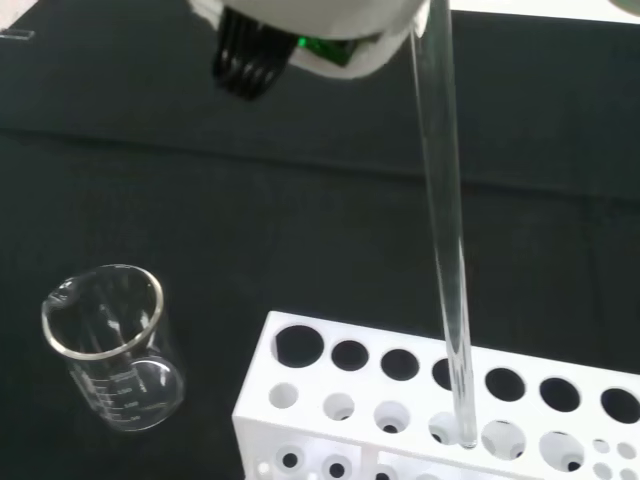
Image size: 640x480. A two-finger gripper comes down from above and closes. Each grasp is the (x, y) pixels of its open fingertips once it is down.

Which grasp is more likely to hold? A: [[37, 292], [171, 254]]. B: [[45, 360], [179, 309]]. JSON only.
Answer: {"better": "B", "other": "misses"}

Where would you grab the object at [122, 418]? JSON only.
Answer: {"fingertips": [[41, 367], [183, 303]]}

